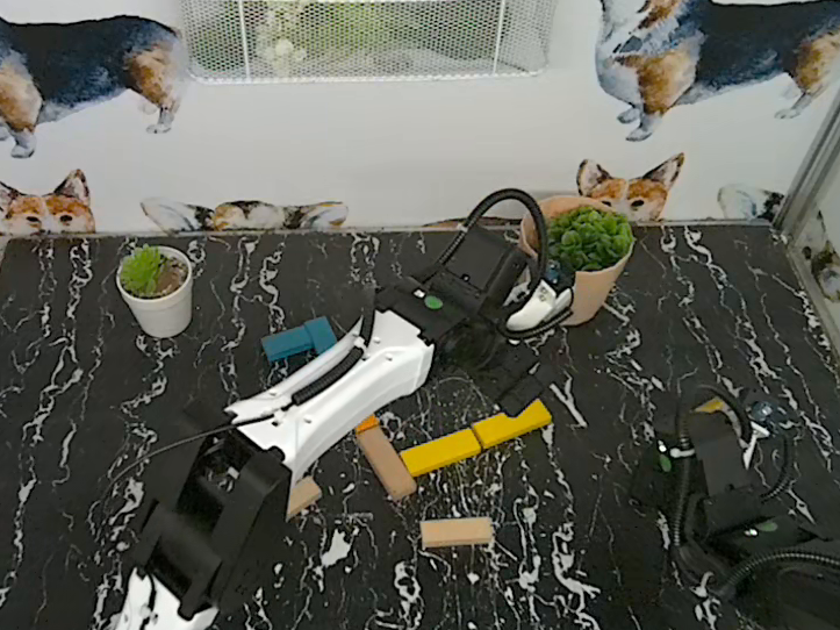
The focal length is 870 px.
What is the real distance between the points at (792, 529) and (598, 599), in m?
0.288
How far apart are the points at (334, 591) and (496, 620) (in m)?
0.170
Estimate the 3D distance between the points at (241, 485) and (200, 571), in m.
0.074
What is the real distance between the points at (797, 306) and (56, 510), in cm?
97.1
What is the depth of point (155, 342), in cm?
112.2
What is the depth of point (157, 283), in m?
1.069
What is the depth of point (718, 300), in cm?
116.3
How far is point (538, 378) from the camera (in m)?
0.871
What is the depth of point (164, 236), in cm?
127.3
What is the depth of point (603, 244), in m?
1.053
